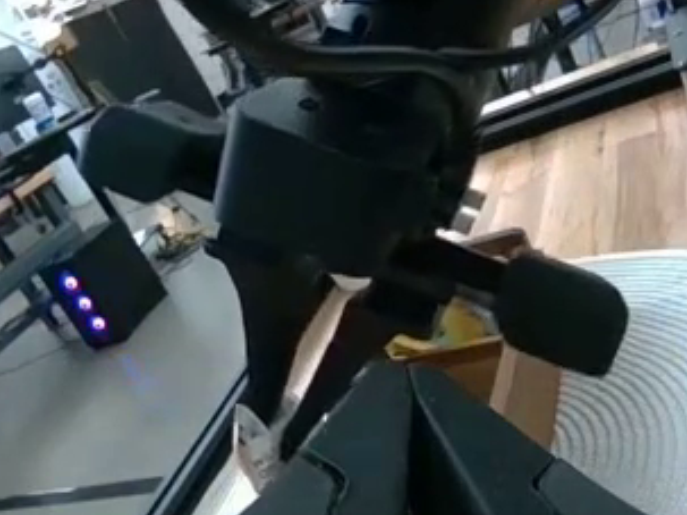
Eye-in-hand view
Query: Estimate the real-world distance between the point at (620,409) and the point at (241,155).
Result: That's roughly 9.4in.
Query: Taking depth into account, what's the distance between the point at (75,266) and the point at (32,85)?
Result: Somewhere around 51.5in.
Query: Estimate depth: the point at (100,223).
Result: Around 145.4in.
Query: Identify the one closer to the camera: the point at (241,155) or the point at (647,345).
Result: The point at (241,155), I think.
Query: How much distance separates the camera from the point at (545,198)?
Result: It's about 23.8in away.
Query: Which is nearer to us in this shot, the point at (75,266) or the point at (32,85)?
Result: Looks like the point at (75,266).
Query: depth from camera for the point at (620,409)
Result: 13.7in or so.
